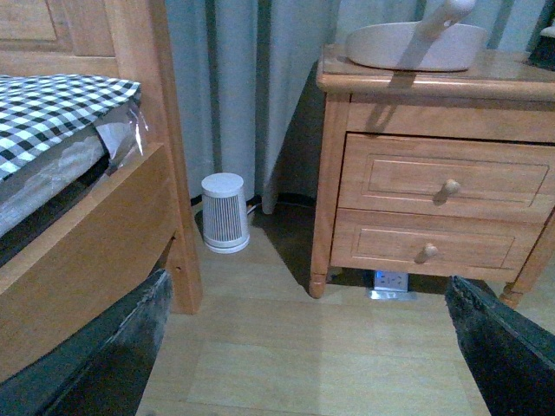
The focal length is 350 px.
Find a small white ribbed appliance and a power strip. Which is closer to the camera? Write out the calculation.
Small white ribbed appliance: at (223, 213), depth ~ 91.7 cm
Power strip: at (389, 282), depth ~ 81.5 cm
Compare the depths: 81.5 < 91.7
Closer to the camera: power strip
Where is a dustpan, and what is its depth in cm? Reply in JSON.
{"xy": [416, 43], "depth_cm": 51.7}
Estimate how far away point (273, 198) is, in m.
1.025
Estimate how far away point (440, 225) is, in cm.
65.3
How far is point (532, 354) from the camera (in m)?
0.071
